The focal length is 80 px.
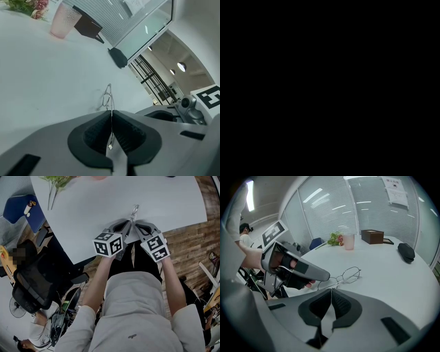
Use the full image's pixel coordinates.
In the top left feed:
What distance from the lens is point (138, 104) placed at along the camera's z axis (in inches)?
12.23

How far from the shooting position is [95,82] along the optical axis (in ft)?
0.658

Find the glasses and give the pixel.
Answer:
(108,96)

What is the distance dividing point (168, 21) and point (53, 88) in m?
2.680

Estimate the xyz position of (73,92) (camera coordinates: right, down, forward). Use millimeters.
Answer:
(-69, 11, 138)

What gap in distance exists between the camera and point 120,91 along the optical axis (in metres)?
0.267

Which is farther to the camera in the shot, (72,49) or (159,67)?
(159,67)

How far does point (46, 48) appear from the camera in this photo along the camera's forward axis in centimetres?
13.4

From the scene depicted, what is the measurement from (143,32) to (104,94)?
1.805 metres

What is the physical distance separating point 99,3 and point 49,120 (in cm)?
100.1

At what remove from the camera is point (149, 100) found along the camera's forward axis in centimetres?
48.4

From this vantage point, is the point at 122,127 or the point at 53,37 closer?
the point at 122,127

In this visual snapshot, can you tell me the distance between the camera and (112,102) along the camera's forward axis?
0.206 meters

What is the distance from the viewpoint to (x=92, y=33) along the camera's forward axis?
36.8cm

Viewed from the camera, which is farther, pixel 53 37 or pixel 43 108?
pixel 53 37

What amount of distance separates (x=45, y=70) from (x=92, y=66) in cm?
13.9

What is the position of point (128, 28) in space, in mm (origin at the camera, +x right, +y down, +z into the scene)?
(306, -964, 1006)

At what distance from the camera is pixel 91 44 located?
1.123 ft
